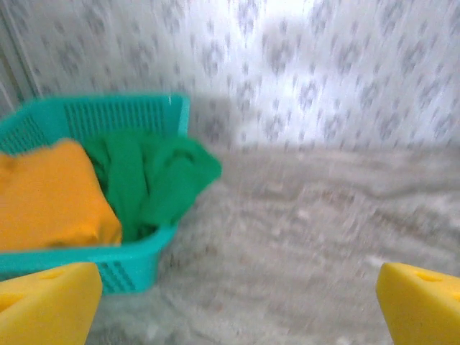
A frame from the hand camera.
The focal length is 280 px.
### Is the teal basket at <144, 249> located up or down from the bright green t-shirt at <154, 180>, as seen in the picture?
down

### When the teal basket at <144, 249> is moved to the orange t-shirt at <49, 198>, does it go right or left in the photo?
left

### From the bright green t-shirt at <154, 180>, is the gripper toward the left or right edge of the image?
right

